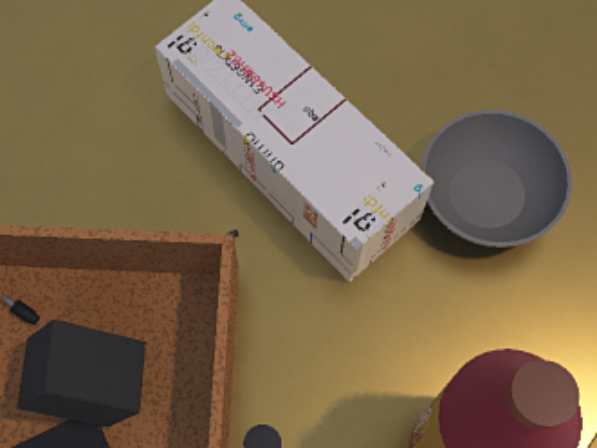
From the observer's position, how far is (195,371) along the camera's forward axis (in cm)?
66.8

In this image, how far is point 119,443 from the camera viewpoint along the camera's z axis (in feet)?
2.133

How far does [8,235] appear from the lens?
0.626 metres

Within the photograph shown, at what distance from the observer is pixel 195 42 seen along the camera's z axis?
675 mm

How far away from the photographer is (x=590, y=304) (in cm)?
69.2

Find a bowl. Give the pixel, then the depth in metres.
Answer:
(496,177), 0.719 metres

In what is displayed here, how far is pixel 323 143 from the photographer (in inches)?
25.57

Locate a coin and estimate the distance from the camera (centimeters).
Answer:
(262, 443), 65.3 centimeters

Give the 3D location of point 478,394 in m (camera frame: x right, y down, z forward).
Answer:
(0.089, 0.085, 0.489)

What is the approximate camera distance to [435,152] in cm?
70.2

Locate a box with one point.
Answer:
[293, 134]

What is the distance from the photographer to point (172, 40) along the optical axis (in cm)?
67.6
